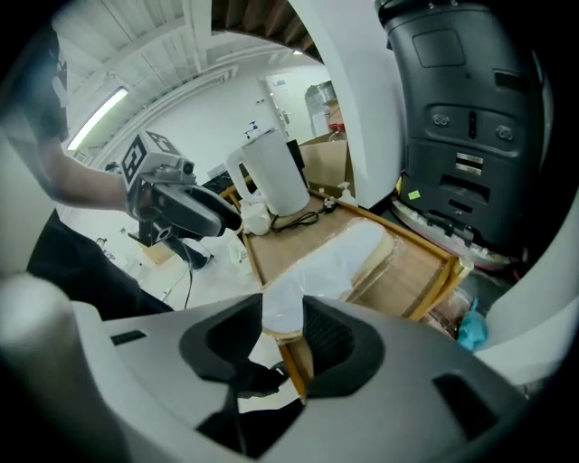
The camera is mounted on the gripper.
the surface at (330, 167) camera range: 72.9 centimeters
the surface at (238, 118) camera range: 224.6 centimeters
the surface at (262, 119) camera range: 240.5 centimeters
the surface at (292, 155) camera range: 61.8 centimeters
